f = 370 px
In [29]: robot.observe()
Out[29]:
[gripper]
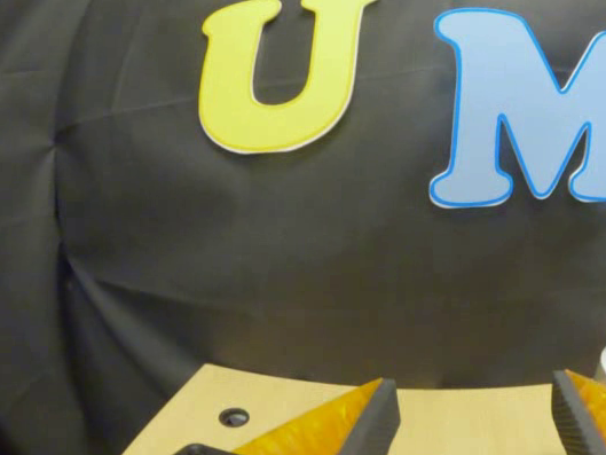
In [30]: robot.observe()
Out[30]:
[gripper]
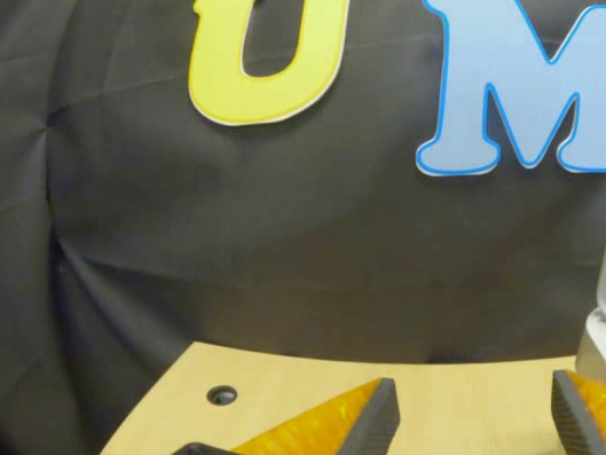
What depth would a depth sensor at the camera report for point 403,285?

About 51.4 cm

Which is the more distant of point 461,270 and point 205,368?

Point 205,368

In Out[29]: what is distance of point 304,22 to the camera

About 48.5 cm

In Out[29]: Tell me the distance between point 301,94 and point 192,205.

About 26.4 cm

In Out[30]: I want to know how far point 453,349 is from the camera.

About 51.8 cm

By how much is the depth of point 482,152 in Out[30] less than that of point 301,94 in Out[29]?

7.8 cm

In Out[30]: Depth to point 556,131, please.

About 37.4 cm

